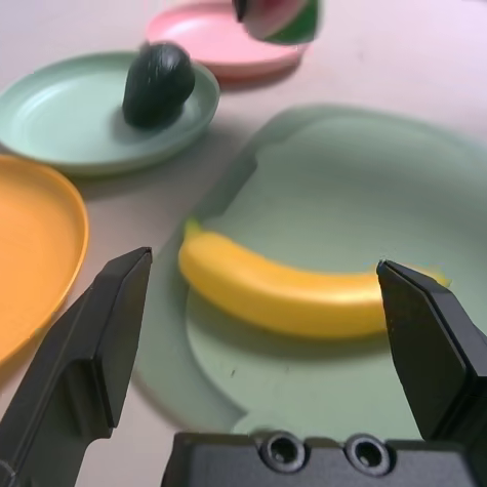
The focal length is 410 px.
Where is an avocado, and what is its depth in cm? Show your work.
Position in the image: (160, 86)
Edges: (153, 128), (167, 43)
Size in pixels = √((167 - 153)² + (128 - 43)²) = 86 px
Actual size ≈ 7.3 cm
Distance from the camera = focal length × actual size / size in pixels = 410 × 7.3 / 86 = 34.8 cm
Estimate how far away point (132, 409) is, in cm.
18.7
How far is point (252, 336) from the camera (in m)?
0.208
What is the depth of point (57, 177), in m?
0.269
